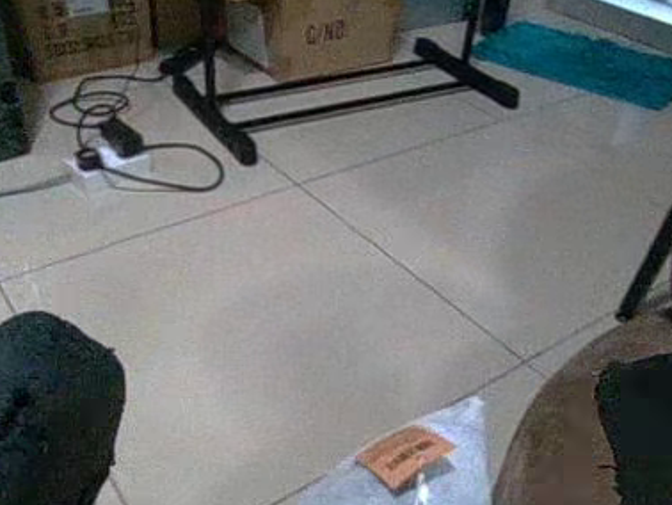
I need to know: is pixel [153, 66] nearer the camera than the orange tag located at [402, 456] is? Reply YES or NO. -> NO.
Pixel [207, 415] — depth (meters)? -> 0.876 m.
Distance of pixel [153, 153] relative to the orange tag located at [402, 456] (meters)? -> It's about 1.080 m.
